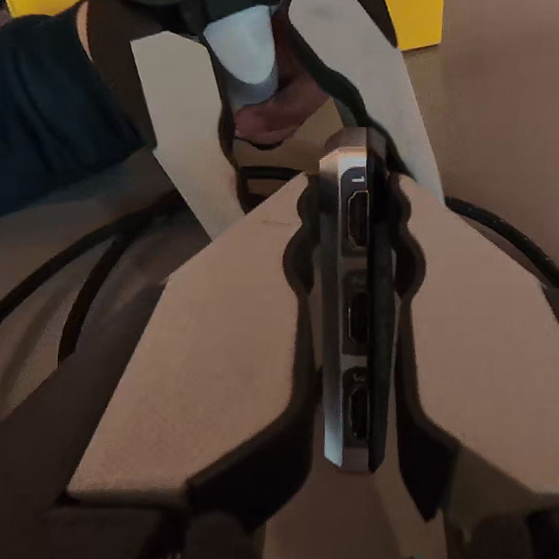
What's the spatial distance between the silver HDMI switch near (357, 321) and the point at (343, 259) (cm)?
Answer:
1.7 cm.
Can you tell how far the point at (301, 209) is from the camera?
a) 6.9 cm b) 19.7 cm c) 4.1 cm d) 11.7 cm
Answer:
d
I'd like the distance from the camera to the silver HDMI switch near (357, 321).
a) 14.3 cm b) 63.9 cm c) 30.2 cm d) 135.0 cm
Answer:
a
What's the z-distance of the point at (139, 384) from the camera?
a) 8.2 cm b) 4.0 cm c) 5.7 cm d) 2.8 cm
Answer:
a
What's the distance to the point at (343, 259) from the camera position?
a) 14.0 cm b) 7.3 cm
Answer:
a
closer one? the point at (261, 332) / the point at (334, 432)
a) the point at (261, 332) b) the point at (334, 432)
Answer:
a
Measure the point at (139, 384) to the point at (334, 432), straight line.
a) 12.3 cm b) 5.4 cm c) 8.1 cm d) 18.6 cm
Answer:
c
Determine the distance from the point at (261, 332) to the point at (5, 521).
a) 3.8 cm b) 0.9 cm c) 7.7 cm d) 1.9 cm
Answer:
a
